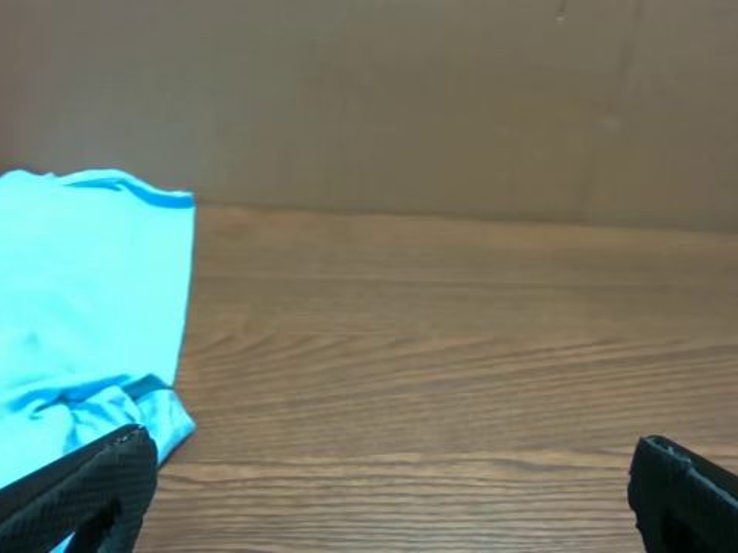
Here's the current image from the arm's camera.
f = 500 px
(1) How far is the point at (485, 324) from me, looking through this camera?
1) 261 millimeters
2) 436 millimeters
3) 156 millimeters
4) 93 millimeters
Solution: 2
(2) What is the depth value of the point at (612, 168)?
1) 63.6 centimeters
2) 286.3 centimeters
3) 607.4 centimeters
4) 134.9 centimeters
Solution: 1
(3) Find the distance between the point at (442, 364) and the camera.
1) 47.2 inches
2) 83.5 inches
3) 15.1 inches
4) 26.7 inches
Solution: 3
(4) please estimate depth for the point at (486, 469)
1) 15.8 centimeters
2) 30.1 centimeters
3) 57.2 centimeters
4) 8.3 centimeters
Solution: 2
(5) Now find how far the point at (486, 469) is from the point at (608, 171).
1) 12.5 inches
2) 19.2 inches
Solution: 2
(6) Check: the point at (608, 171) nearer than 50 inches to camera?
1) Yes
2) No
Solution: 1
